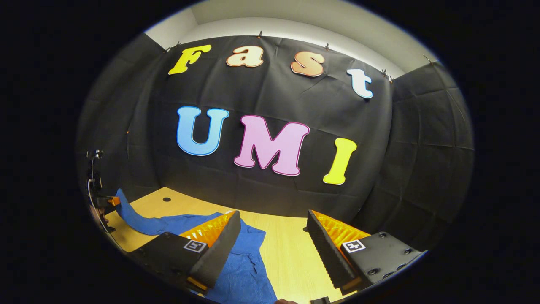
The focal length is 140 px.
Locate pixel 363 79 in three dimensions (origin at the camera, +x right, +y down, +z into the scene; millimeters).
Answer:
(602, -570, 593)

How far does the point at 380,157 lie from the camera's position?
0.68 meters

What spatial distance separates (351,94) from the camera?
0.61 metres

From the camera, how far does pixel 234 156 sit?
27.30 inches

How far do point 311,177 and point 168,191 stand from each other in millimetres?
934

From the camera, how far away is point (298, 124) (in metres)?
0.66

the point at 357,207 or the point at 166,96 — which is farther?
the point at 357,207

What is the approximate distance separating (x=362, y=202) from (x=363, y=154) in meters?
0.41

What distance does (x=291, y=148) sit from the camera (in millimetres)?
679

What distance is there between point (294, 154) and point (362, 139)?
1.425 ft

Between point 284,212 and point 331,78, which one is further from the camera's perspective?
point 284,212

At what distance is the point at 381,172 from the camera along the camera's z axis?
679 mm

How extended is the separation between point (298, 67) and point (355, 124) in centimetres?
50.0

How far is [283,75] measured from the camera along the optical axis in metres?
0.62

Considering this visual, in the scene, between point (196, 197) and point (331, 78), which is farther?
point (196, 197)

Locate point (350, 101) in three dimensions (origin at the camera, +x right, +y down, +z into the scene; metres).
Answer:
(0.458, -0.356, 0.622)

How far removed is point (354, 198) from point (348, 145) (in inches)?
16.54

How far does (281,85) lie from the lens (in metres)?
0.62

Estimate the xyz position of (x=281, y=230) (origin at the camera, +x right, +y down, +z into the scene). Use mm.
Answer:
(52, 440, 594)

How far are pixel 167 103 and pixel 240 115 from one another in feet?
1.68

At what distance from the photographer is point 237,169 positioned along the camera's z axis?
2.312ft
